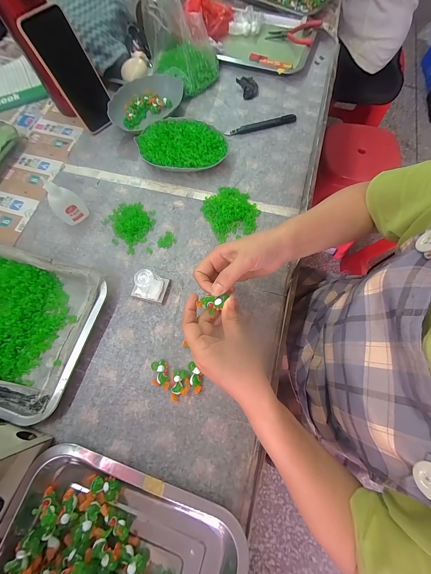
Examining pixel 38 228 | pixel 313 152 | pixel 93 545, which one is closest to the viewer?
pixel 93 545

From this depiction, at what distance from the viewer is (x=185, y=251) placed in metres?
0.390

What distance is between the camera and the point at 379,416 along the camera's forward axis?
0.700ft

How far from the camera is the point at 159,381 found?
31.5 cm

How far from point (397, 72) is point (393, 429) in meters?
1.247

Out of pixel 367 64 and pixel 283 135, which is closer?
pixel 283 135

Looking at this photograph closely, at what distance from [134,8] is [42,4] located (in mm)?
278

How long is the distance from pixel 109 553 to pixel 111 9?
902 millimetres

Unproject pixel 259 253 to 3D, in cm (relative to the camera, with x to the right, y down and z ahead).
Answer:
(4.9, -3.8, 25.8)

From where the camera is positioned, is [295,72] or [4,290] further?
[295,72]

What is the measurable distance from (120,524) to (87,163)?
55.6 centimetres

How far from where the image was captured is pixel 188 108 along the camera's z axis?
1.620 ft

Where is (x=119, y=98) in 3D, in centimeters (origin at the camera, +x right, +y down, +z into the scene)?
(-19.7, -38.8, 47.5)

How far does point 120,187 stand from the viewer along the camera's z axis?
0.432 meters

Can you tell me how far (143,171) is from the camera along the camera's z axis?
1.460 ft

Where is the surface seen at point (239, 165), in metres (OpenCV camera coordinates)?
(0.046, -0.236, 0.444)

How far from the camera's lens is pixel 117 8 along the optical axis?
492mm

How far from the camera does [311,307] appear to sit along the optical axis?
431 millimetres

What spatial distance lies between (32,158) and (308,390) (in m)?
0.655

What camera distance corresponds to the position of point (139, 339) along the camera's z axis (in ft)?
1.129

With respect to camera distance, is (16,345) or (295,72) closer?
(16,345)

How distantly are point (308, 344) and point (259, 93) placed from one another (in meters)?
0.540

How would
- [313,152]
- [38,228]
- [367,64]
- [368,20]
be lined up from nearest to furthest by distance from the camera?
1. [38,228]
2. [313,152]
3. [368,20]
4. [367,64]
